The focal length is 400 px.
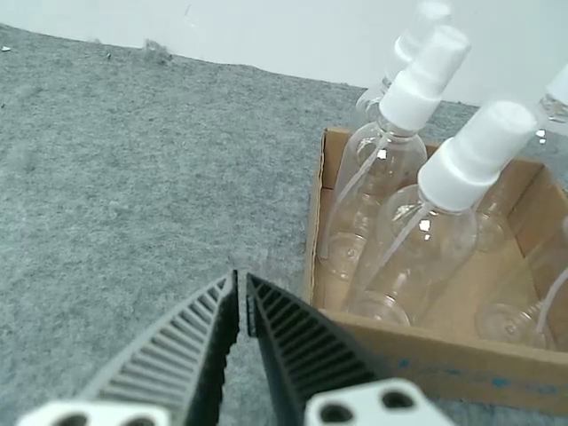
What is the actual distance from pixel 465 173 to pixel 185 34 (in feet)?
1.38

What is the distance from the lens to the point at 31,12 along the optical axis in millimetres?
473

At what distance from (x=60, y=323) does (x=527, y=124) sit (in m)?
0.24

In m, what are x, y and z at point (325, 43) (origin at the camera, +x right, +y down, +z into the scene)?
(0.049, -0.198, 0.458)

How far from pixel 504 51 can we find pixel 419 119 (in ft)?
1.10

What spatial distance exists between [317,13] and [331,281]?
1.039 feet

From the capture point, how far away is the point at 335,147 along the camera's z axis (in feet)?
1.02

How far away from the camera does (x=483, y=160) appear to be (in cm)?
13.9

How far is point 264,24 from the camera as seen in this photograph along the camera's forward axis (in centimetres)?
45.6

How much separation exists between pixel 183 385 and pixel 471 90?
1.620ft

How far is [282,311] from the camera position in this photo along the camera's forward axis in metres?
0.11

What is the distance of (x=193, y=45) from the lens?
0.48 meters

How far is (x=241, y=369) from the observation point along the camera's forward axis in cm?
21.9

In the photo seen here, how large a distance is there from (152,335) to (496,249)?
281mm

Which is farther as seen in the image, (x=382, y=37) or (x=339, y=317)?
(x=382, y=37)

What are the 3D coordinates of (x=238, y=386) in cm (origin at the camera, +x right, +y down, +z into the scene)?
(-2.3, 9.0, 21.4)

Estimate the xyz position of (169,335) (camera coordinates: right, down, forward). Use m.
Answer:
(-0.028, 0.029, 0.099)

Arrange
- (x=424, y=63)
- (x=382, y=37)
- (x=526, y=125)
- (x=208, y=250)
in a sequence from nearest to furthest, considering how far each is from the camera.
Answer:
(x=526, y=125) < (x=424, y=63) < (x=208, y=250) < (x=382, y=37)

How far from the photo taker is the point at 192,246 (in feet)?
0.89

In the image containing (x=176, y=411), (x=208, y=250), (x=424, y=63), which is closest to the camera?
(x=176, y=411)

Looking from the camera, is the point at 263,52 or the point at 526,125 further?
the point at 263,52

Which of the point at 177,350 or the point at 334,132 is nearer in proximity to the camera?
the point at 177,350

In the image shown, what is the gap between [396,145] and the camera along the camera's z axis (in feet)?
0.68
